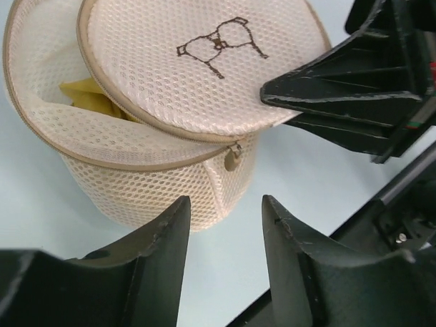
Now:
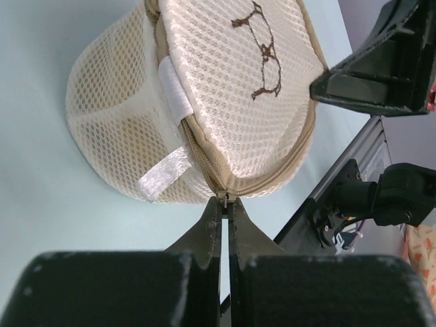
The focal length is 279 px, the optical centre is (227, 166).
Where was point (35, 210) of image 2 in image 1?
[44, 185]
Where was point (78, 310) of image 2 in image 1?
on the gripper
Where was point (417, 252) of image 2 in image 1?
out of view
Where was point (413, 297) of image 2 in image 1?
on the gripper
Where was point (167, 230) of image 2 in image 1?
hidden
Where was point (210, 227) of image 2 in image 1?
on the gripper
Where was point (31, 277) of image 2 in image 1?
on the gripper
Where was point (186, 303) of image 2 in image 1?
on the gripper
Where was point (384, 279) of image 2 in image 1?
on the gripper
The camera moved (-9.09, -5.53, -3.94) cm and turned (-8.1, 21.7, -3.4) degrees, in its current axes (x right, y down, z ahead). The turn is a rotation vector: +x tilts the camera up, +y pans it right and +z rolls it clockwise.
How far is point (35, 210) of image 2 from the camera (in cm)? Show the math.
In image 1: (44, 185)
Lens distortion: small
Corrected for the turn = (44, 185) rotated by (8.1, -21.7, 3.4) degrees = (-172, 124)
Parallax in x = -172 − 35 = -207 px
Pixels from centre = -172 − 227 = -399 px
Depth = (focal length × move right − pixels from centre × move ahead) ÷ parallax = (279 × (-9.09) − (-399) × (-3.94)) ÷ (-207) = (-2536.11 − 1572.06) ÷ (-207) = -4108.17 ÷ (-207) = 19.8 cm
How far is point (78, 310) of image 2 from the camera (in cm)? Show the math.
In image 1: it moves with the camera, so can't triangulate
Estimated depth ≈ 3.0 cm
